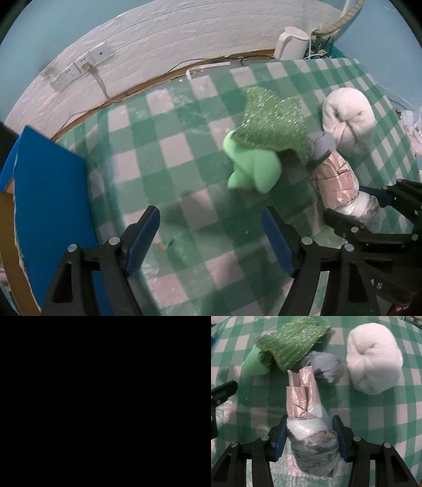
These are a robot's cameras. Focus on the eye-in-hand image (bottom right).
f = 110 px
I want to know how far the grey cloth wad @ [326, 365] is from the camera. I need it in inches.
approximately 4.7 in

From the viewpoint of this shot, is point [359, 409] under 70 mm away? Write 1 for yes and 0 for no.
0

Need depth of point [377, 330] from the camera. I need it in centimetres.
approximately 8.0 cm

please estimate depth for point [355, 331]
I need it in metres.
approximately 0.100 m

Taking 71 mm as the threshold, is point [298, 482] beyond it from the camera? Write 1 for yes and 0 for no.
1

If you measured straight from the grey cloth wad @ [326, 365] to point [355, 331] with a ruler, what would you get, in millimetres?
approximately 57 mm

